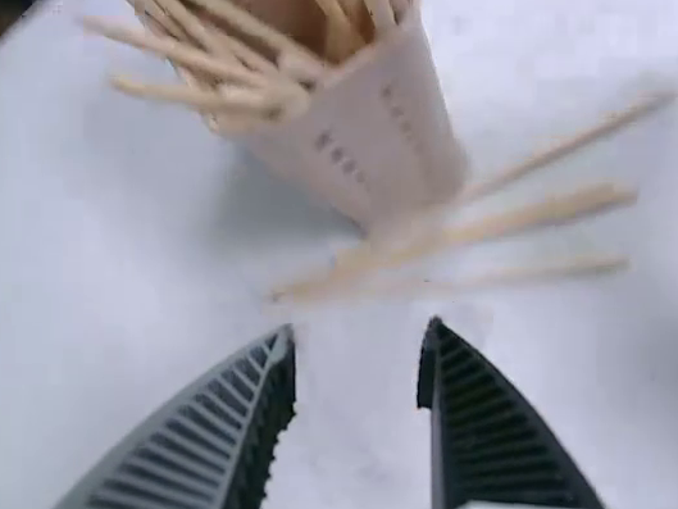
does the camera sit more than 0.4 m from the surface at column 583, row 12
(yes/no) no
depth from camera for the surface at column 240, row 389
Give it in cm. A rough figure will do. Estimated at 11 cm.
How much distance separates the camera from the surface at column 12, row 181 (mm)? 446 mm or so.
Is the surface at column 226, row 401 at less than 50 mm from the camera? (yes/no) no
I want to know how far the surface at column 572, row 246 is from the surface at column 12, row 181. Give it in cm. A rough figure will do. About 40 cm apart.
